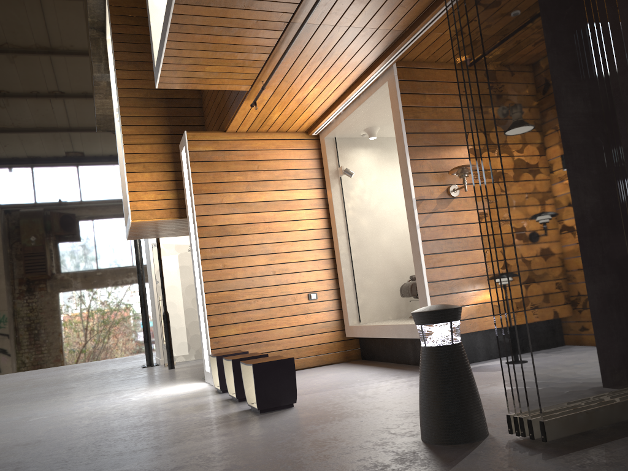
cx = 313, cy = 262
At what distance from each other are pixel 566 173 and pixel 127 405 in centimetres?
477

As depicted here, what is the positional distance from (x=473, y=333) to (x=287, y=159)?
3245mm

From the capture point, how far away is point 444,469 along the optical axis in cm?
235

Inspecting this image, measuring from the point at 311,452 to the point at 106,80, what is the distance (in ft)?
27.9

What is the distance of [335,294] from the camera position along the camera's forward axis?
706cm

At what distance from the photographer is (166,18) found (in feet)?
13.9

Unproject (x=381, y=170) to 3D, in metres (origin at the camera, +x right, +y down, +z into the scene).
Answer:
(0.90, -1.24, 7.31)

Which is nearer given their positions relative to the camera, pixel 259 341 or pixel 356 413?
pixel 356 413

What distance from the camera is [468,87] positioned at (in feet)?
9.10

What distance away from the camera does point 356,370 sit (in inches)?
240

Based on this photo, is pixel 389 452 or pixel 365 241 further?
pixel 365 241

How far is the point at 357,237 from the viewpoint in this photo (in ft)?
23.2

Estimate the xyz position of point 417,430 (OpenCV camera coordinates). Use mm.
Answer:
(590, 951, 3084)

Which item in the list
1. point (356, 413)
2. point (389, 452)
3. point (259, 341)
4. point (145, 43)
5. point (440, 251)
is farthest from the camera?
point (145, 43)

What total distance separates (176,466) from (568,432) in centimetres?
201

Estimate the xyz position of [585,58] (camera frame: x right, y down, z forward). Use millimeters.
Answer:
(1428, -1072, 2852)

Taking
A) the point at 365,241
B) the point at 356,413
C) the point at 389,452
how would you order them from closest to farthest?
the point at 389,452, the point at 356,413, the point at 365,241

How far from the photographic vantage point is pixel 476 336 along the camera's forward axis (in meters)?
5.51

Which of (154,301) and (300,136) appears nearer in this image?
(300,136)

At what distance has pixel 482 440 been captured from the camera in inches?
107

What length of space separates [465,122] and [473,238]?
2793 millimetres

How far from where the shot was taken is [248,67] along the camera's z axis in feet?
16.7

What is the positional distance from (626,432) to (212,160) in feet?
17.6
